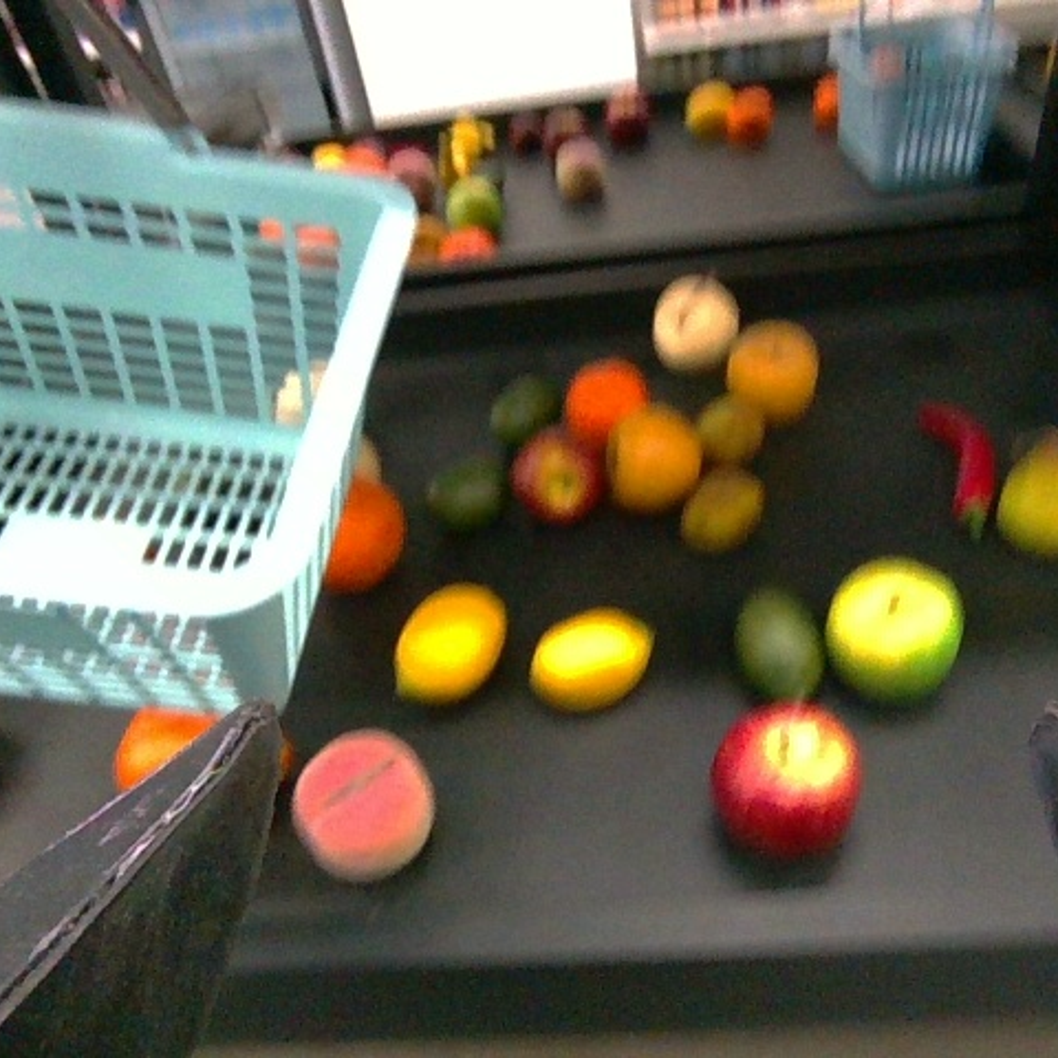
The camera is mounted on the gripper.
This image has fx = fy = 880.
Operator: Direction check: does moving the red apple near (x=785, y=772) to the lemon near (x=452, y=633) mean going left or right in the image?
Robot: left
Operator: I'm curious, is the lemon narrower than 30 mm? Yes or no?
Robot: no
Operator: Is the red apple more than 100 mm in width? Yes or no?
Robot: no
